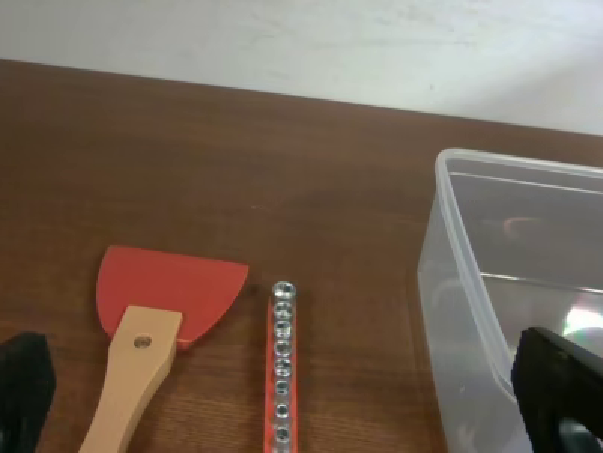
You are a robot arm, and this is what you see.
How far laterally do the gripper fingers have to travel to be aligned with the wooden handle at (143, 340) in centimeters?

left 8.0 centimeters

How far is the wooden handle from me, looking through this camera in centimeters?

around 27.5 centimeters

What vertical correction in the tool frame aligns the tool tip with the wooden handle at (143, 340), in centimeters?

down 12.9 centimeters

